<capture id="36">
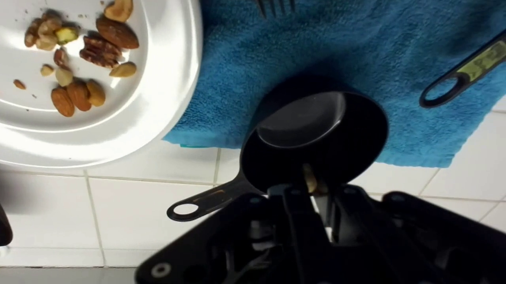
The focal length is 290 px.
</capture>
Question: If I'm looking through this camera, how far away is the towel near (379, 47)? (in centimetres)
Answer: 19.5 cm

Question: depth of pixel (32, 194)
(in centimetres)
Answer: 26.0 cm

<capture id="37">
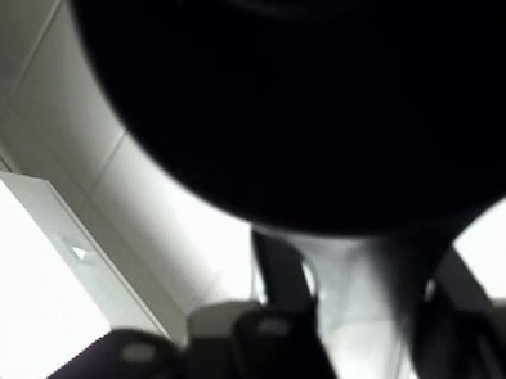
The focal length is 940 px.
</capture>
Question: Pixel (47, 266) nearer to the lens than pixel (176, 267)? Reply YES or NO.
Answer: YES

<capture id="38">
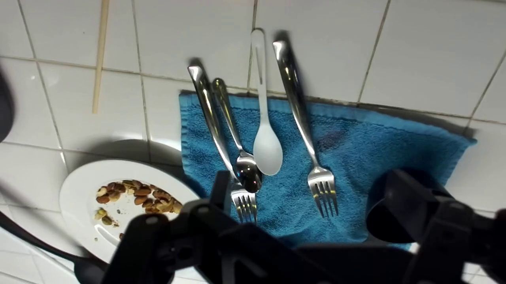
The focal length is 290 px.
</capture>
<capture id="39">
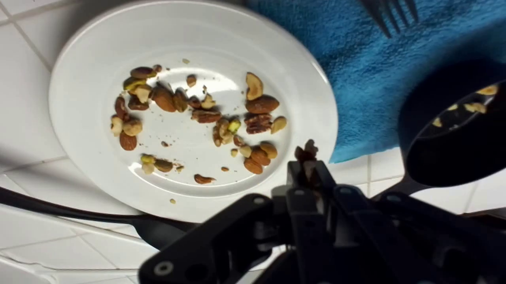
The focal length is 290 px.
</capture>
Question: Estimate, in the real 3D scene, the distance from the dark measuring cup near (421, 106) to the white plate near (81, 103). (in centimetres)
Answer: 23.4 cm

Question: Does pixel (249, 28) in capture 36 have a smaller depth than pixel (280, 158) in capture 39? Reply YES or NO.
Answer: YES

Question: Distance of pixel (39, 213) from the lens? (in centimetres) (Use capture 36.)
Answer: 27.6 cm

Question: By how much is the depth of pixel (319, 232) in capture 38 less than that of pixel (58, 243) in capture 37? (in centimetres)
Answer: 9.6 cm

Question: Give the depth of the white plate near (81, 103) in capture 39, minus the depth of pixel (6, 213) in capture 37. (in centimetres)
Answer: -26.7 cm

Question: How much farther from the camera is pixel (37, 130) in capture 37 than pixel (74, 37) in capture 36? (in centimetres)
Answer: 42.6 cm

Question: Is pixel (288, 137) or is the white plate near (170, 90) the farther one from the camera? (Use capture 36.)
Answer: pixel (288, 137)

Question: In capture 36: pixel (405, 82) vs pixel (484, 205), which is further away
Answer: pixel (484, 205)

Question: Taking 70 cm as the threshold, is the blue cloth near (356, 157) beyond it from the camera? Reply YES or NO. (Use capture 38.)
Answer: NO

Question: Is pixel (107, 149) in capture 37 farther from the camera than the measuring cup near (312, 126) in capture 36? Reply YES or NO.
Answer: YES

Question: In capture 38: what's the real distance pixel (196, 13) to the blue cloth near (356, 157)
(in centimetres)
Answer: 21.6 cm

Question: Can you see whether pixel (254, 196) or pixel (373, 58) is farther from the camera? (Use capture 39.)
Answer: pixel (373, 58)

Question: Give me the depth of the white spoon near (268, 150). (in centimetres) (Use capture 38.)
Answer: 31.3 cm

